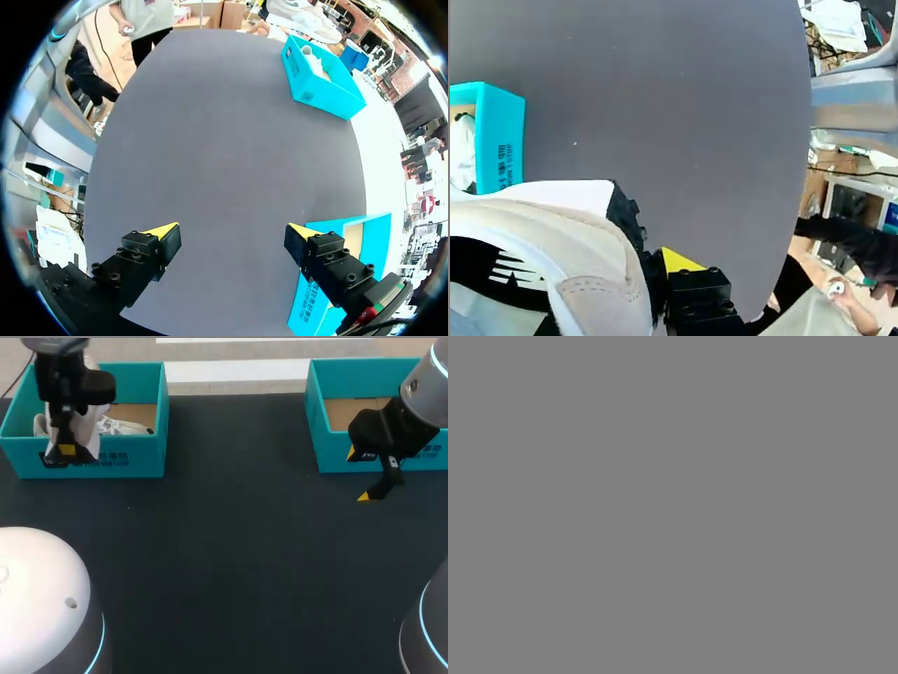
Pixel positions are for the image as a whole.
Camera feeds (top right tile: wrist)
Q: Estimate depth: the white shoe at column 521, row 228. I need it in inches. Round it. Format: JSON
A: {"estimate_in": 2}
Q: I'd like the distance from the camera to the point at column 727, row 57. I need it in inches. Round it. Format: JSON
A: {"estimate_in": 15}
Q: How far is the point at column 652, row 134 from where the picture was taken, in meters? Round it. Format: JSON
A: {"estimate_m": 0.37}
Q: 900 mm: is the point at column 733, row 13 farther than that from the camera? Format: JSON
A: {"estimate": false}
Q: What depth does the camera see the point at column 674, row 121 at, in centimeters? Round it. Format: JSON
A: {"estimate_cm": 38}
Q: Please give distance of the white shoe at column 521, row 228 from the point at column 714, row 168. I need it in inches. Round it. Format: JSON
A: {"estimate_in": 15}
